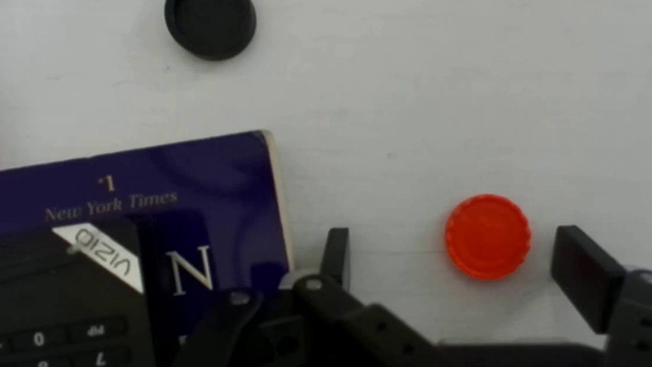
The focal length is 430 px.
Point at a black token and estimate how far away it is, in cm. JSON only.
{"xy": [210, 11], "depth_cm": 15.9}
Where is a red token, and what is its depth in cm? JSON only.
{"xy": [488, 234], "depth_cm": 16.1}
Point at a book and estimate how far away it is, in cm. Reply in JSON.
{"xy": [199, 185], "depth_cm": 13.3}
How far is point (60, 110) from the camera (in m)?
0.162
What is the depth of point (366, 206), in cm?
16.4
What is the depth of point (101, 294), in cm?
10.8
